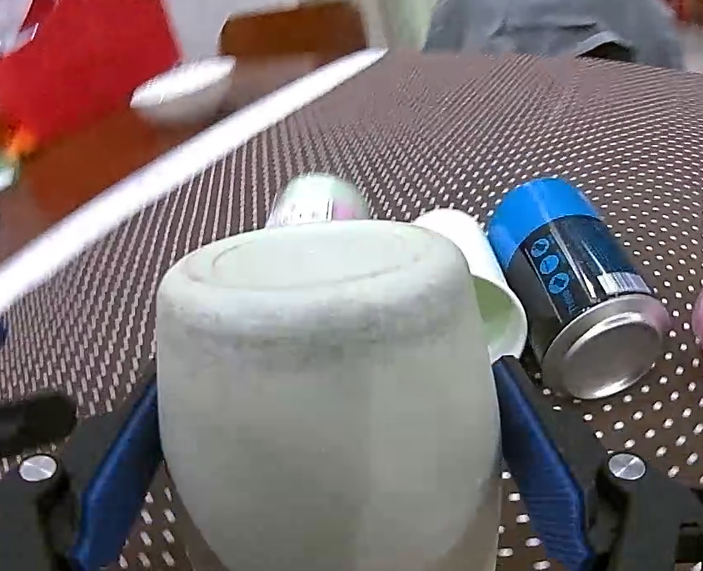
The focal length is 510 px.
Query: Let me know the depth of the point at [138, 533]. A rough figure will do. Reply in plain English.
Result: Looking through the camera, the point at [138, 533] is about 206 millimetres away.
Query: how much further back is the point at [702, 152] compared to the point at [691, 338]
A rough figure will do. Reply in plain English.
Result: Along the optical axis, the point at [702, 152] lies beyond the point at [691, 338] by 138 millimetres.
Query: Checking: how far is the point at [687, 418] from my camera right now? A rough figure will do. Reply in plain English.
Result: The camera sees the point at [687, 418] at a depth of 198 millimetres.
Query: Roughly how far is the point at [396, 308] from the point at [344, 426] in the actual scene? A rough figure will do. Reply in plain English.
Result: The point at [344, 426] lies at a distance from the point at [396, 308] of about 21 millimetres.
Query: what is distance between the point at [687, 418] and the point at [691, 338]
A rough figure will do. Reply in plain English.
Result: In the real scene, the point at [687, 418] and the point at [691, 338] are separated by 54 millimetres, point to point.
Query: Now find how far the point at [702, 152] is from the point at [387, 121]. A rough figure will do. Reply in plain English.
Result: The vector from the point at [387, 121] to the point at [702, 152] has a length of 331 millimetres.
Query: Which one is closer up, the point at [387, 121] or the point at [344, 426]? Reply in plain English.
Result: Checking the point at [387, 121] against the point at [344, 426], the one with less depth is the point at [344, 426].
